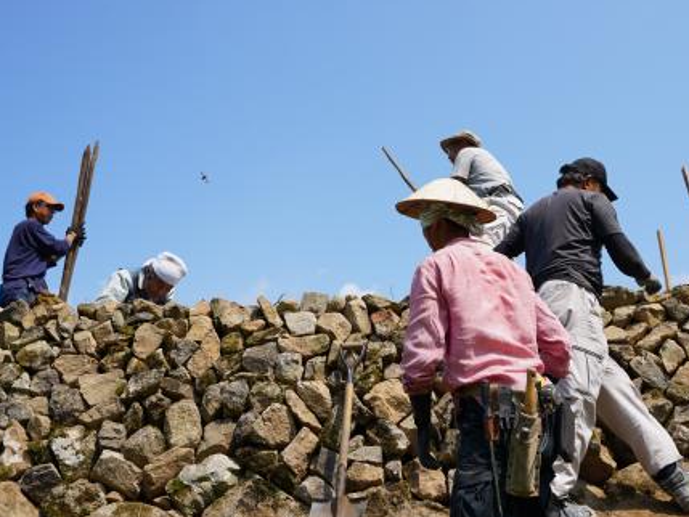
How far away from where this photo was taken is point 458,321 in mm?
2848

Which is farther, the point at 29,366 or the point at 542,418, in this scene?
the point at 29,366

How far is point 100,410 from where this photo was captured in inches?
230

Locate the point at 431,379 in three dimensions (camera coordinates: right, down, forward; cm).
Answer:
(32, 44, 279)

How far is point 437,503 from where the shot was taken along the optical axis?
4872mm

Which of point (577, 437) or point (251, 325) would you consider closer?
point (577, 437)

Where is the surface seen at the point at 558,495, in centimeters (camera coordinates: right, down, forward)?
(112, 124, 394)

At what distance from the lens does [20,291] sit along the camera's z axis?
24.0ft

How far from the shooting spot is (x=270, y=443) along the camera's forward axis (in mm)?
5297

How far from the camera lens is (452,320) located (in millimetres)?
2875

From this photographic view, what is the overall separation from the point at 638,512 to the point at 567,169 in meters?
2.07

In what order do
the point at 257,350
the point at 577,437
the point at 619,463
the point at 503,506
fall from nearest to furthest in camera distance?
the point at 503,506
the point at 577,437
the point at 619,463
the point at 257,350

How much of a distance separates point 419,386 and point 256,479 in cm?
276

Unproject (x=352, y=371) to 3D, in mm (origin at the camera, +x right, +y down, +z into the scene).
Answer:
(57, 764, 5164)

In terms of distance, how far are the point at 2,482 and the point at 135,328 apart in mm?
1558

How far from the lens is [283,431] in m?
5.36

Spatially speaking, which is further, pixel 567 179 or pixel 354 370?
pixel 354 370

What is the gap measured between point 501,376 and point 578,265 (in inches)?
64.0

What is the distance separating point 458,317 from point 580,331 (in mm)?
1431

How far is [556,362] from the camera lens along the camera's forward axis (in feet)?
10.4

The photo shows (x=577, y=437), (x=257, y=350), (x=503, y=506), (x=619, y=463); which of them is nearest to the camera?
(x=503, y=506)

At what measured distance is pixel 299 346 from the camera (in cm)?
598

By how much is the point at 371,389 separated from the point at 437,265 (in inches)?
109
